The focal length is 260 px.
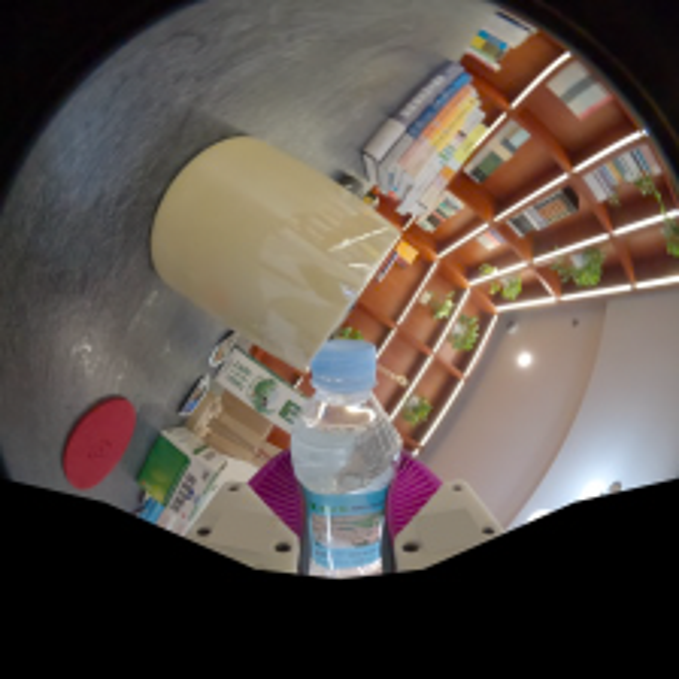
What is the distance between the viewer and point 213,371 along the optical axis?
30.7cm

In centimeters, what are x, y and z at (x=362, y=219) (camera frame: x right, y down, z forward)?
(0.8, -4.3, 9.0)

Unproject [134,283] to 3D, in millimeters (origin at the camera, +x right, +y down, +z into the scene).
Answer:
(-94, -25, 91)

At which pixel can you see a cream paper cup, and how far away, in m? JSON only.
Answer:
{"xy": [268, 244], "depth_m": 0.080}

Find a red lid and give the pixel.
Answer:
[101,434]

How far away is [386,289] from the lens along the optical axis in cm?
253.5

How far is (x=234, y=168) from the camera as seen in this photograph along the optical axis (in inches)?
3.04

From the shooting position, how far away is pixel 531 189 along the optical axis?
1.192 metres

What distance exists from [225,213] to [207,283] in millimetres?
27

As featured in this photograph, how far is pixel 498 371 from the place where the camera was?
2.233 m

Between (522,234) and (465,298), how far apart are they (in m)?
0.992

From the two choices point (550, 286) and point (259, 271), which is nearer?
point (259, 271)

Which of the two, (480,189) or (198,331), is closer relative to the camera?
(198,331)

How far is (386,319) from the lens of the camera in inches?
92.23

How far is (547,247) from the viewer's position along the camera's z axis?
1.435m

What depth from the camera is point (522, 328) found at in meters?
2.196

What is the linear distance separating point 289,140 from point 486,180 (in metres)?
1.982

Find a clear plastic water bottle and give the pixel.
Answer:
(347, 456)

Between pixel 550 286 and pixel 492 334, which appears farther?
pixel 492 334

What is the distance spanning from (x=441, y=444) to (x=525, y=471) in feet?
3.569
